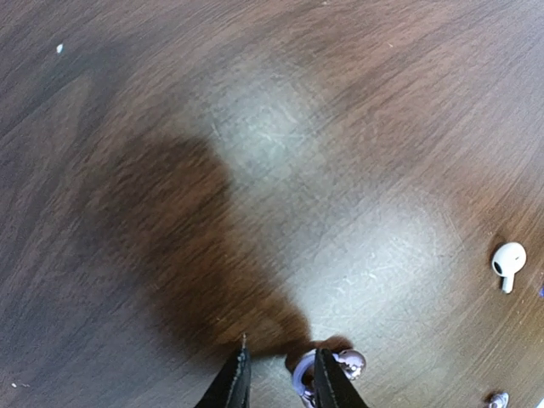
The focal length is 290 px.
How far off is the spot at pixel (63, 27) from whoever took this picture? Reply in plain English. Roughly 2.5 inches.
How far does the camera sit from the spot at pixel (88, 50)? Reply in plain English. That's 2.7 inches.
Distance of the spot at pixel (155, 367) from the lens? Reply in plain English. Roughly 3.5 inches.
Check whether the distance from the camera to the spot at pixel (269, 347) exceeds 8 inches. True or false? False
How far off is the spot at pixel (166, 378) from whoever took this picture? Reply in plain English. About 3.6 inches.
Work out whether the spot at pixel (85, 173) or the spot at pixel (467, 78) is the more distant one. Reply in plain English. The spot at pixel (467, 78) sits farther back.
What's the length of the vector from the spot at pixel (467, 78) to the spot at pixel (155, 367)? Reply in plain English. I'd say 6.9 inches.
